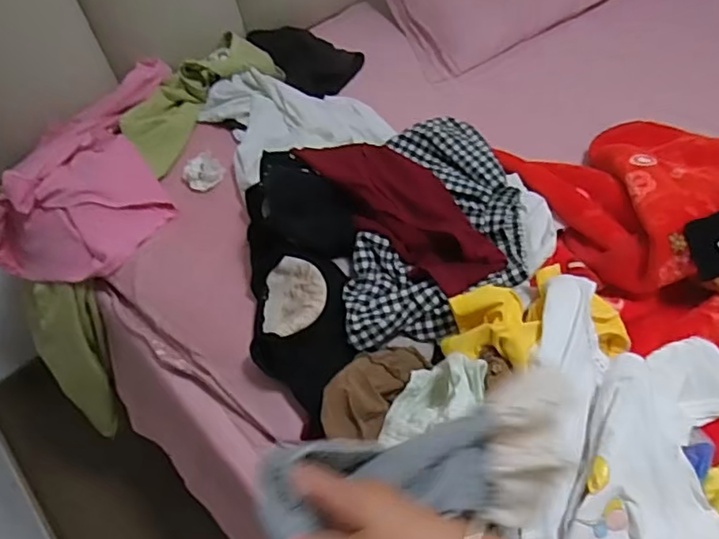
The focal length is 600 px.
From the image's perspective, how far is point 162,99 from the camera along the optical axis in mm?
1058

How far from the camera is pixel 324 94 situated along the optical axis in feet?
3.86

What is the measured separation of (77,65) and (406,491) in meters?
1.01

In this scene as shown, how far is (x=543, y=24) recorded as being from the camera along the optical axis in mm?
1274

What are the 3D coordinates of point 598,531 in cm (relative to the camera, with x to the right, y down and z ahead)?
(24.1, 26.5, 58.5)

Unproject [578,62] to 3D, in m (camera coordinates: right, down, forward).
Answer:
(0.481, -0.453, 1.272)

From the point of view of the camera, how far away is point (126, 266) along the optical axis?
920mm

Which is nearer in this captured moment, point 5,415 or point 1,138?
point 1,138

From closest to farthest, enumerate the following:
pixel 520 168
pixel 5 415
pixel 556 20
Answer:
pixel 520 168 → pixel 556 20 → pixel 5 415

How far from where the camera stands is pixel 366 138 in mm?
1008

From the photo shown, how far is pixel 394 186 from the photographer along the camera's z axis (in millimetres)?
789

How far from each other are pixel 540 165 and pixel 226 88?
1.833 ft

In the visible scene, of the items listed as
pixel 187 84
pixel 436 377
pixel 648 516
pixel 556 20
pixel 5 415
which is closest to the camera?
pixel 648 516

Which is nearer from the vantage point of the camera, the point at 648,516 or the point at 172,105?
the point at 648,516

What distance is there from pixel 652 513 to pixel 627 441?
73 mm

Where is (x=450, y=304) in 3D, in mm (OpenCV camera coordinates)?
(112, 43, 724)

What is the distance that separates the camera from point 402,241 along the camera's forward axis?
794 millimetres

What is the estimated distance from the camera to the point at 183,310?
880 millimetres

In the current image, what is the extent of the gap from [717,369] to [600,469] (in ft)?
0.78

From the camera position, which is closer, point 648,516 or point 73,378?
point 648,516

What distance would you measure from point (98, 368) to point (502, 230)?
2.421ft

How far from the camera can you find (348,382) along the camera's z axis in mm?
676

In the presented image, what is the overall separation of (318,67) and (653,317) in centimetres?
80.1
